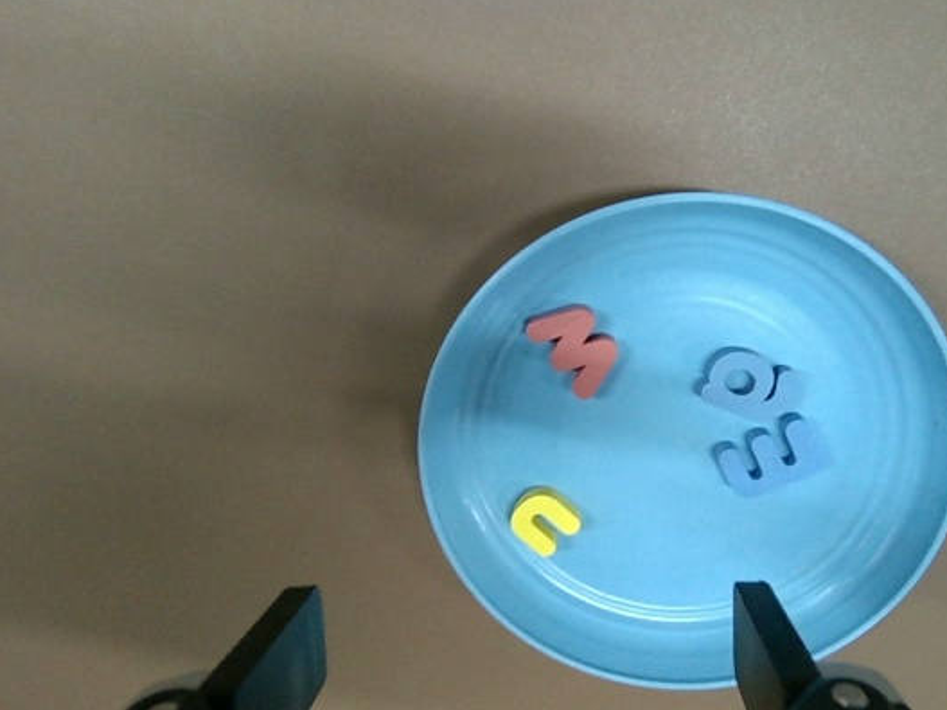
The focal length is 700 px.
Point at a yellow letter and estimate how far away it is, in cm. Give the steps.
Position in the image: (547, 520)
Endpoints: (525, 542), (563, 498)
Apparent size = √((563 − 525)² + (542 − 498)²) = 58 px
Actual size ≈ 2.4 cm
Depth = focal length × actual size ÷ apparent size = 700 × 2.4 ÷ 58 = 29.0 cm
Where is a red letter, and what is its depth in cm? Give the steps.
Position in the image: (577, 351)
Endpoints: (550, 312), (604, 379)
Apparent size = √((604 − 550)² + (379 − 312)²) = 86 px
Actual size ≈ 3.2 cm
Depth = focal length × actual size ÷ apparent size = 700 × 3.2 ÷ 86 = 26.0 cm
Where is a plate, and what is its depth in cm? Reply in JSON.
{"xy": [895, 534], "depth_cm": 26.3}
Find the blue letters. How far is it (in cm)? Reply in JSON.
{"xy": [761, 416], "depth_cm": 26.3}
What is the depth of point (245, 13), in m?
0.236
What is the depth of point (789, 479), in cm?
26.8
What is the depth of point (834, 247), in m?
0.230
